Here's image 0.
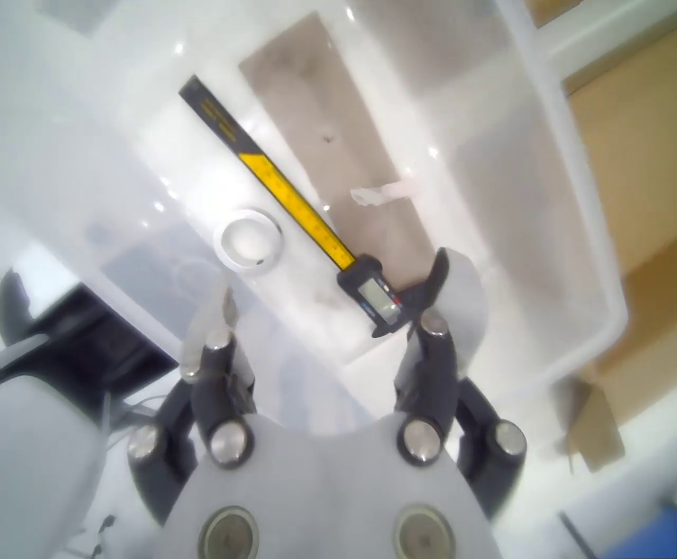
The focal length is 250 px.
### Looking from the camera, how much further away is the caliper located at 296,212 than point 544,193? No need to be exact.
Just about 6 cm.

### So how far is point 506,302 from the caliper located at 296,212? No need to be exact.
roughly 21 cm

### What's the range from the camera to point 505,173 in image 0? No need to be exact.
Roughly 15 cm.

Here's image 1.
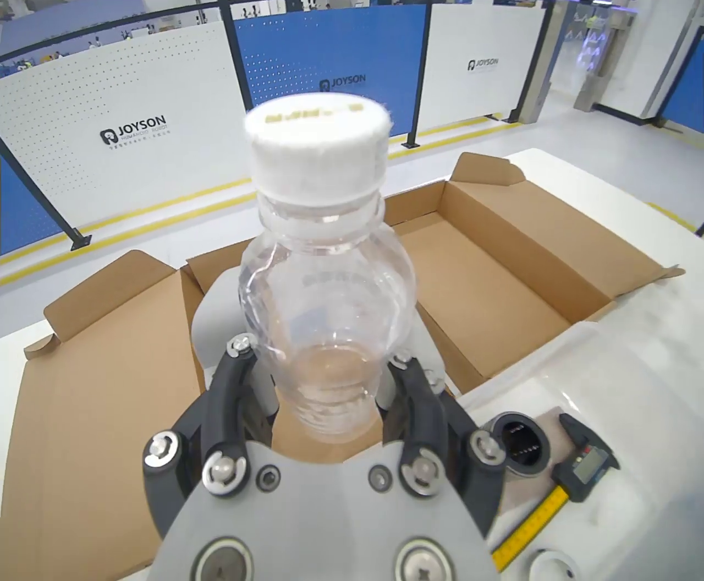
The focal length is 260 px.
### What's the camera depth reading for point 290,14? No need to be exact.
The camera is 157 cm from point 290,14.

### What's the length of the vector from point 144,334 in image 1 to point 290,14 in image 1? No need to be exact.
Roughly 223 cm in a straight line.

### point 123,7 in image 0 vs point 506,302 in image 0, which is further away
Looks like point 506,302 in image 0.

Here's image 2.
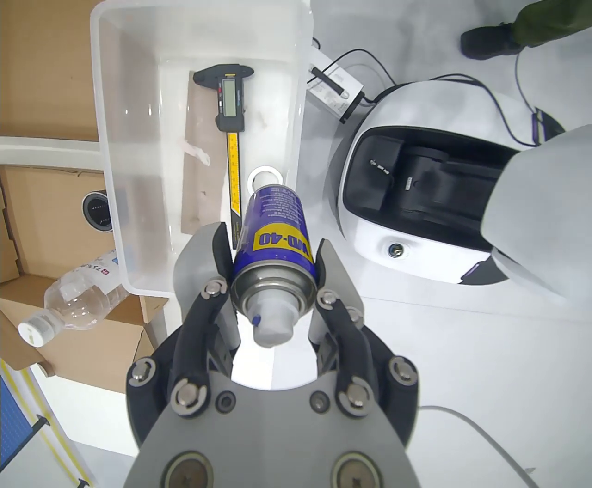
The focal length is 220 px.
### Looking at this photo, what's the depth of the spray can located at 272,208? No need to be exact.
Looks like 14 cm.

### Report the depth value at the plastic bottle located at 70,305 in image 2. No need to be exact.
Depth: 21 cm.

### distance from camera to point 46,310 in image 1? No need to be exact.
32 cm, roughly.

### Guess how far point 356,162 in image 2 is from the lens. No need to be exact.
74 cm.

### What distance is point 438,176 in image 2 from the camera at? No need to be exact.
The camera is 69 cm from point 438,176 in image 2.

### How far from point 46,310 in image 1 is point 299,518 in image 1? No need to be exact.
My estimate is 46 cm.

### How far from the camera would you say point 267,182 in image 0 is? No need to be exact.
I'd estimate 18 cm.

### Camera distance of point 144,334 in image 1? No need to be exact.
Depth: 31 cm.

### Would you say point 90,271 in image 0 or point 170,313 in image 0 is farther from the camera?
I'd go with point 170,313 in image 0.

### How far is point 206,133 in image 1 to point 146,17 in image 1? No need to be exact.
It comes to 68 cm.

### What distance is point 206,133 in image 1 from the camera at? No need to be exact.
That's 184 cm.

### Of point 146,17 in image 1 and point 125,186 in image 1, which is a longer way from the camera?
I think point 125,186 in image 1.

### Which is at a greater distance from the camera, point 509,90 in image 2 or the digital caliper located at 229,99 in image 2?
My answer is point 509,90 in image 2.

